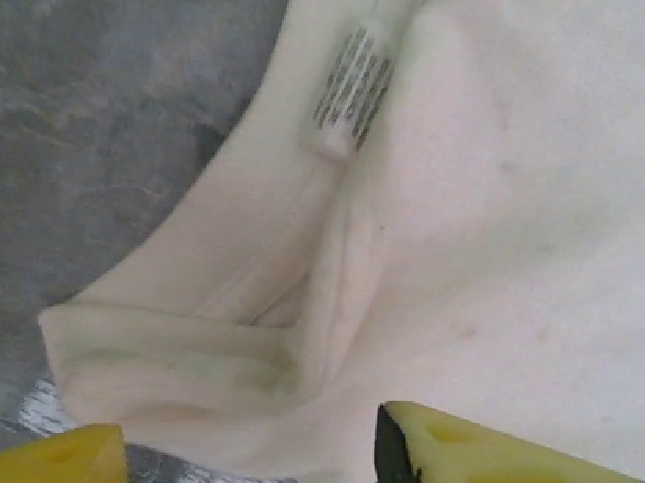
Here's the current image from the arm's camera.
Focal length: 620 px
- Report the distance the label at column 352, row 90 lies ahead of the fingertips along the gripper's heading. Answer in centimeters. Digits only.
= 5.9
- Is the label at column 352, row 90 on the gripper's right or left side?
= right
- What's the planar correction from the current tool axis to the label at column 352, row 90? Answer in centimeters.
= right 2.1, up 3.8
